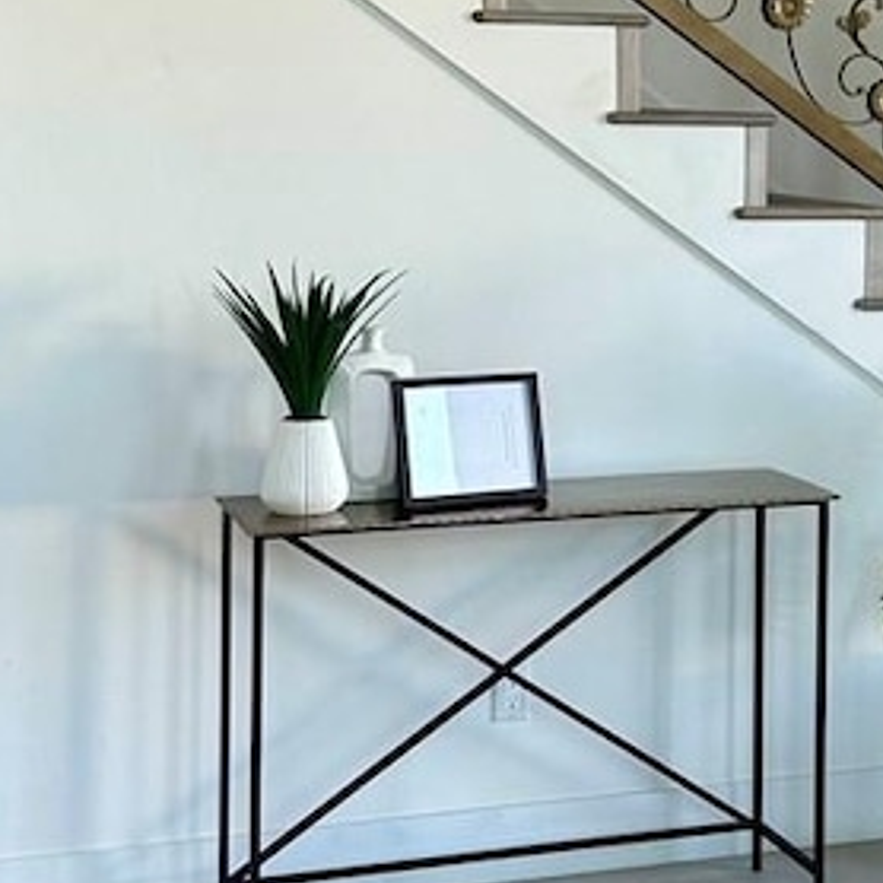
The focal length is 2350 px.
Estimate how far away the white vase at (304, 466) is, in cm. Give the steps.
Edge pixels: (304, 419), (304, 519)
Actual size: about 17.3 cm
Apparent size = 519 - 419 = 100 px
Depth = focal length * actual size / apparent size = 2350 * 17.3 / 100 = 406.6 cm
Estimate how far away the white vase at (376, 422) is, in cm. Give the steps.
Edge pixels: (384, 326), (354, 496)
Actual size: about 33.0 cm
Apparent size = sqrt((384 - 354)^2 + (496 - 326)^2) = 173 px
Depth = focal length * actual size / apparent size = 2350 * 33.0 / 173 = 448.3 cm
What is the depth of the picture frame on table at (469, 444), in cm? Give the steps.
Edge pixels: (394, 444), (544, 444)
Actual size: about 27.1 cm
Apparent size = 544 - 394 = 150 px
Depth = focal length * actual size / apparent size = 2350 * 27.1 / 150 = 424.6 cm
